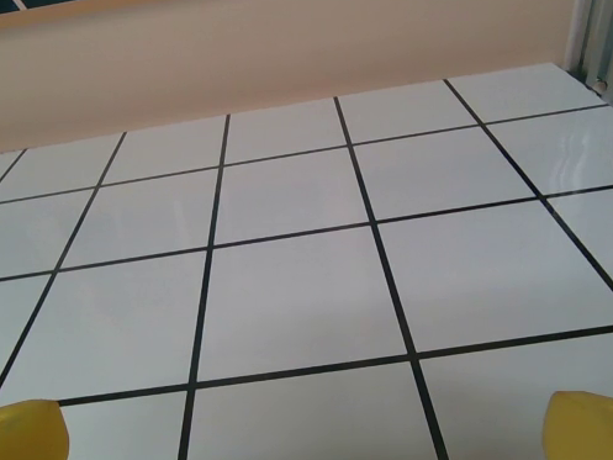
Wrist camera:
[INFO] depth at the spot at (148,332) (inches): 9.7
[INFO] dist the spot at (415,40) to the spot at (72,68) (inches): 12.6
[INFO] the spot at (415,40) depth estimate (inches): 17.9
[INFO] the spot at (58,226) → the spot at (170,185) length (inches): 3.3
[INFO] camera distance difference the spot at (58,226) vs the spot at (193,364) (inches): 4.5
